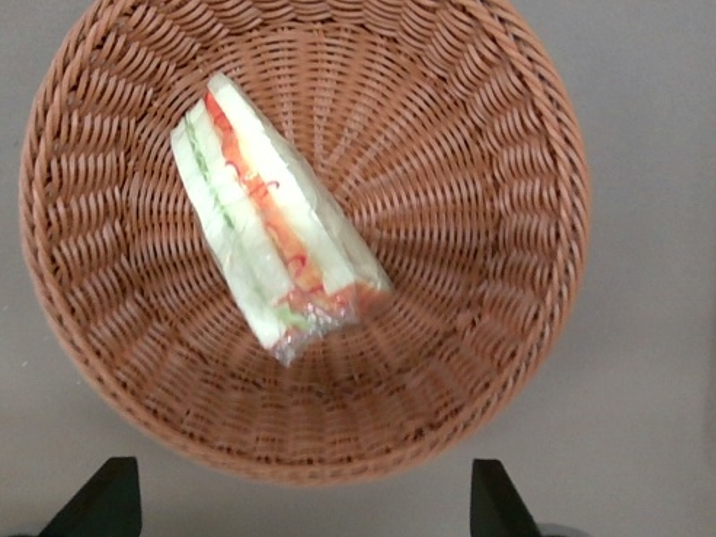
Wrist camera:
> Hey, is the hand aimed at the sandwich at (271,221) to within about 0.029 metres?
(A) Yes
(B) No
(B)
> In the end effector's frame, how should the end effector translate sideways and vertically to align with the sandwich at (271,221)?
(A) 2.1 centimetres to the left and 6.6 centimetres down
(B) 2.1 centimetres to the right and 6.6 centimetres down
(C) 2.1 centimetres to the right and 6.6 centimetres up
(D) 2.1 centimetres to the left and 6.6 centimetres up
(D)
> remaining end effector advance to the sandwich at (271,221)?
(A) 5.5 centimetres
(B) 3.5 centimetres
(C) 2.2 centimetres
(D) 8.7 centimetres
(D)
